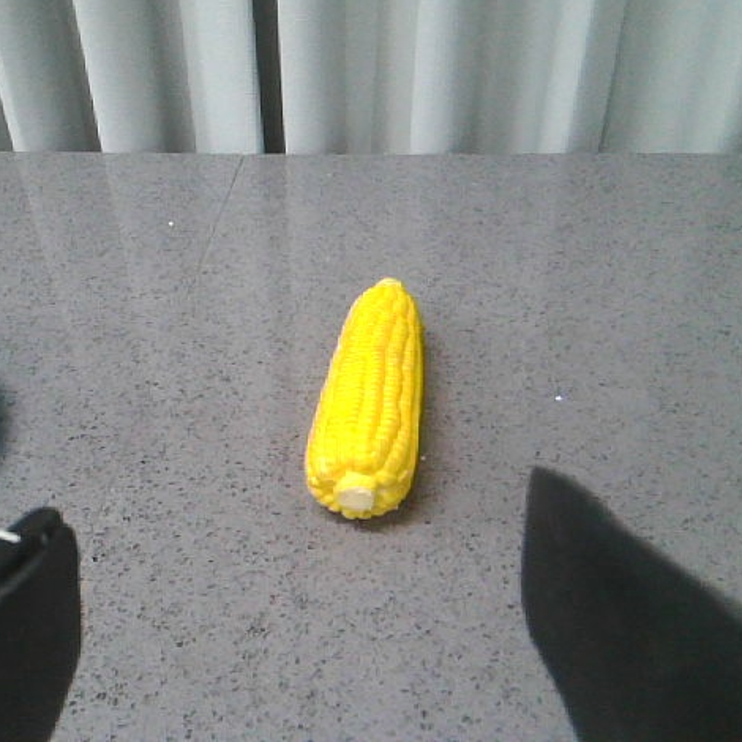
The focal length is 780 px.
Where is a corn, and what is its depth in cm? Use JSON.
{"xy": [363, 434], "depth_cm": 34.1}
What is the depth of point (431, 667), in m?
0.301
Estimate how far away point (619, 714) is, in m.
0.089
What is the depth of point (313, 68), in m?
0.675
